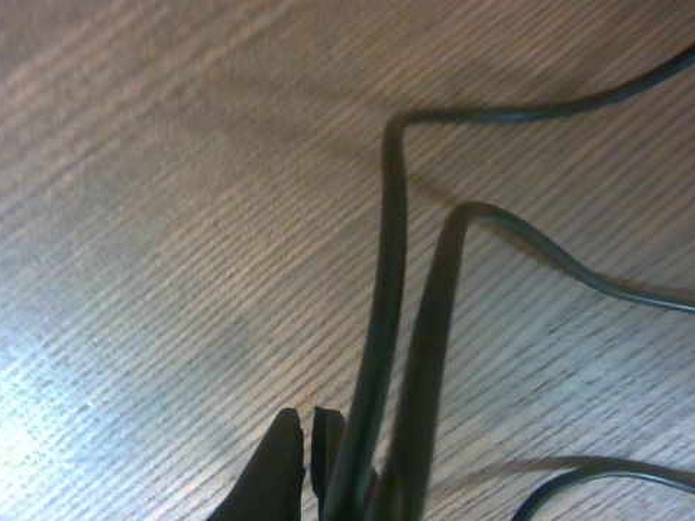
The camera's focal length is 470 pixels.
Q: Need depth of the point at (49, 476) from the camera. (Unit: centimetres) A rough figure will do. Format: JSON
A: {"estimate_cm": 12}
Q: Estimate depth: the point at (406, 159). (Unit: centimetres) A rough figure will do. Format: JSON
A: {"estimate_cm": 12}
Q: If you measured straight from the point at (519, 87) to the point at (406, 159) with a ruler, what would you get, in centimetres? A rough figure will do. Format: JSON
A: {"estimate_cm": 3}
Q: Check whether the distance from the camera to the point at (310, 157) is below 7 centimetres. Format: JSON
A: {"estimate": false}
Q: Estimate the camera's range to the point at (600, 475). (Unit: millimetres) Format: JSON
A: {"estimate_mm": 134}
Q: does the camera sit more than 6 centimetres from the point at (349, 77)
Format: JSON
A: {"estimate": true}
